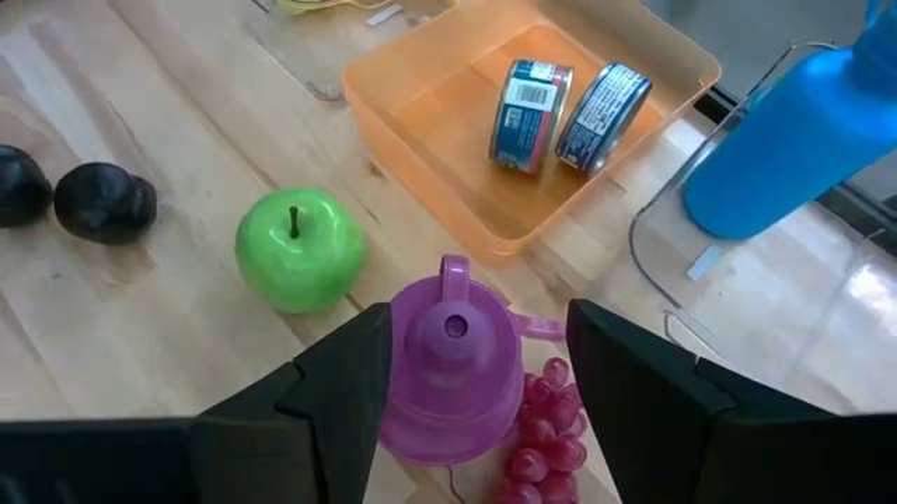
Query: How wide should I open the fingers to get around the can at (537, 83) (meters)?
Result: 0.043 m
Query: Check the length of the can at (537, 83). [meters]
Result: 0.076 m
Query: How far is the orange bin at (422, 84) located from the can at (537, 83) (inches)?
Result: 4.9 in
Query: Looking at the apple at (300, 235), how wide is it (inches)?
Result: 3.0 in
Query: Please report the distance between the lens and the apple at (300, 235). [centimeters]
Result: 27.6 cm
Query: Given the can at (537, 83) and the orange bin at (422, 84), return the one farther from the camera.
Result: the orange bin
